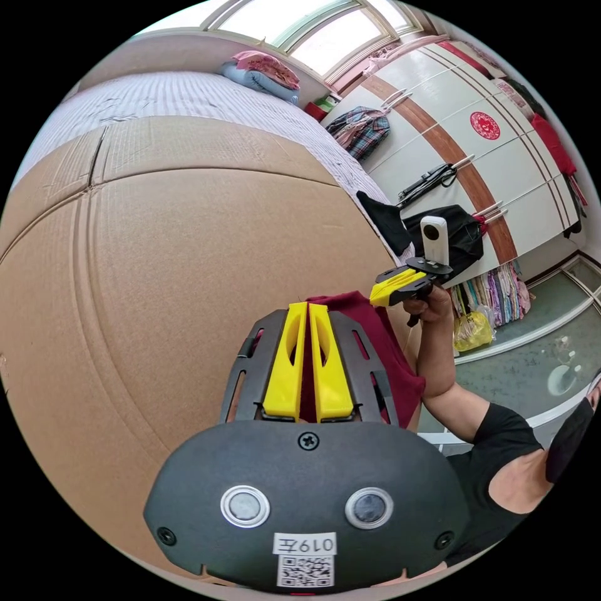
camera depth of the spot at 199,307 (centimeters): 21.1
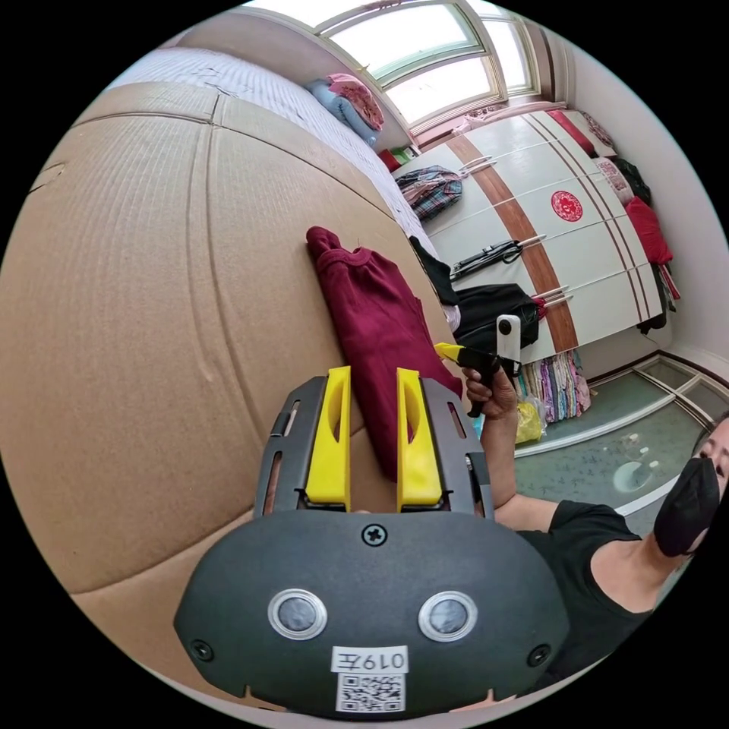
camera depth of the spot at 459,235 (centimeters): 239.6
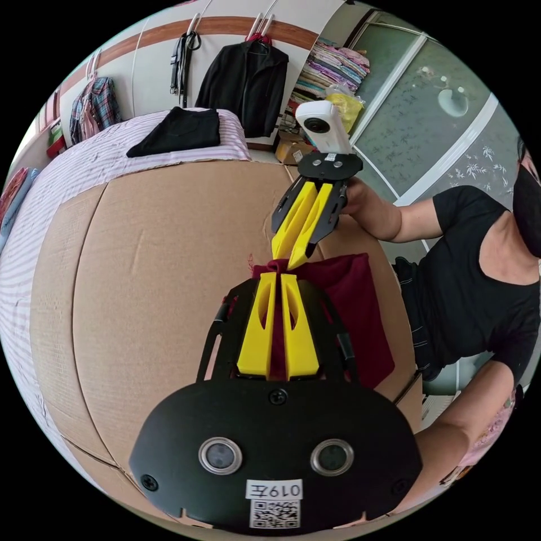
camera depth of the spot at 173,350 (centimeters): 22.4
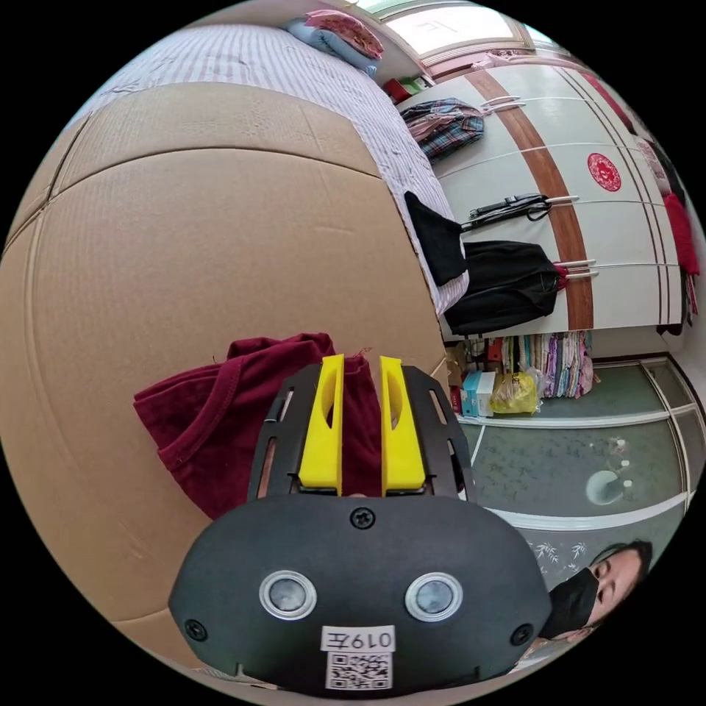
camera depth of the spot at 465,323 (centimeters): 205.2
